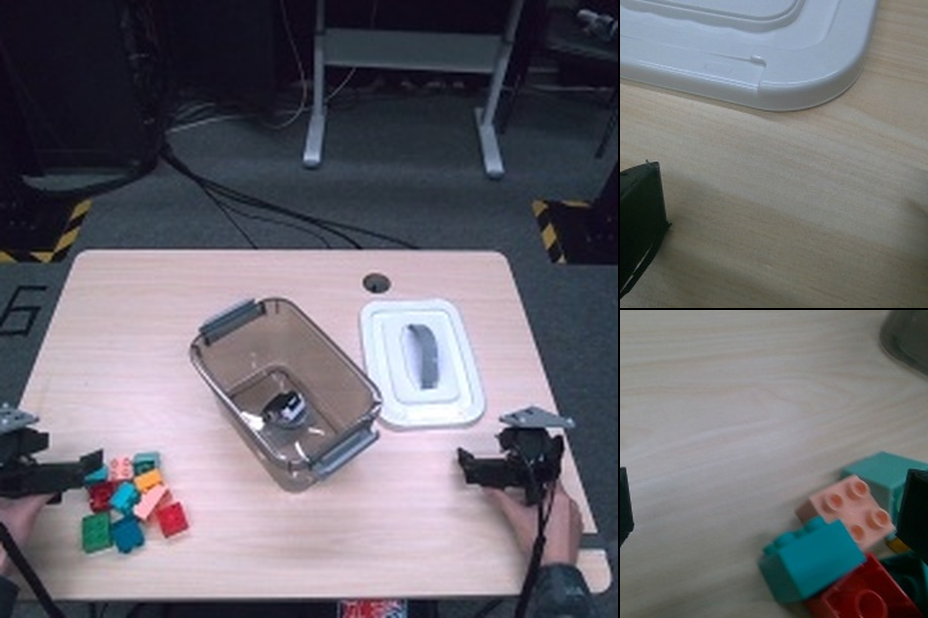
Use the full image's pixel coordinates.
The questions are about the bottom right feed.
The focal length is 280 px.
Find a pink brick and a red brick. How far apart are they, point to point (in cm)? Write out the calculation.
Pink brick: at (849, 505), depth ≈ 13.1 cm
Red brick: at (861, 599), depth ≈ 11.4 cm
Offset across the image ≈ 3.6 cm
Depth offset = 13.1 - 11.4 = 1.7 cm
Distance = √(offset across the image² + depth offset²) = √(3.6² + 1.7²) = 4.0 cm
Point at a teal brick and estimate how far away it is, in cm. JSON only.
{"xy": [811, 560], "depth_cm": 10.7}
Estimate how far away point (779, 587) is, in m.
0.117
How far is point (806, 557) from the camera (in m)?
0.108
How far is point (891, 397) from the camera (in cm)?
20.5
